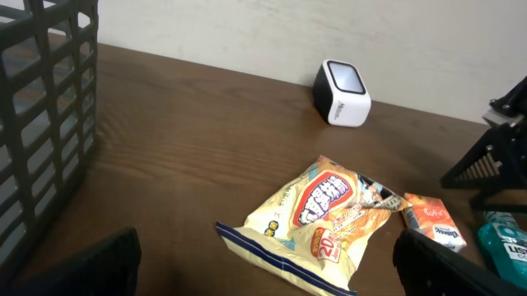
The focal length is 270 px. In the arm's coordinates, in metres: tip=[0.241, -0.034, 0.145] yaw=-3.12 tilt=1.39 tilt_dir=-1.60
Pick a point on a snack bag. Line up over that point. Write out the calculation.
Snack bag: at (300, 238)
Going straight down, the gripper lands: below the image
Gap right in the image ≈ 0.070 m
Gap up in the image ≈ 0.098 m
Image right, in the arm's axes = (cos(yaw), sin(yaw)) = (cos(-3.12), sin(-3.12)) = (-1.000, -0.022)
Image up, in the arm's axes = (-sin(yaw), cos(yaw)) = (0.022, -1.000)
Move = gap right * image right + gap up * image up = 0.070 * (-1.000, -0.022) + 0.098 * (0.022, -1.000) = (-0.068, -0.100) m
Goal = tip + move = (0.241, -0.034) + (-0.068, -0.100) = (0.173, -0.134) m
Length of the move = sqrt((-0.068)^2 + (-0.100)^2) = 0.121 m
Lined up already (within 0.02 m)? 0.121 >= 0.02, so no
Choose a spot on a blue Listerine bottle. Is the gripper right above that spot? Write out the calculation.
Blue Listerine bottle: at (502, 237)
Going straight down, the gripper lands: below the image
Gap right in the image ≈ 0.346 m
Gap up in the image ≈ 0.148 m
Image right, in the arm's axes = (cos(yaw), sin(yaw)) = (cos(-3.12), sin(-3.12)) = (-1.000, -0.022)
Image up, in the arm's axes = (-sin(yaw), cos(yaw)) = (0.022, -1.000)
Move = gap right * image right + gap up * image up = 0.346 * (-1.000, -0.022) + 0.148 * (0.022, -1.000) = (-0.343, -0.156) m
Goal = tip + move = (0.241, -0.034) + (-0.343, -0.156) = (-0.102, -0.190) m
Length of the move = sqrt((-0.343)^2 + (-0.156)^2) = 0.377 m
Lined up (within 0.02 m)? 0.377 >= 0.02, so no
